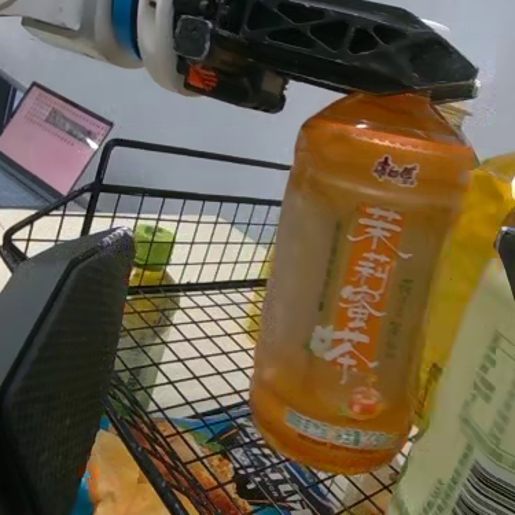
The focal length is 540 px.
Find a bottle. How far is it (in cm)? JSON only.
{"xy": [378, 181], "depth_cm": 15.6}
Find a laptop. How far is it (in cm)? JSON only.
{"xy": [43, 120], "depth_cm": 107.2}
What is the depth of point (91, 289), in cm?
7.9
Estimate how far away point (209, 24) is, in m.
0.192
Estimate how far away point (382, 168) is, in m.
0.155
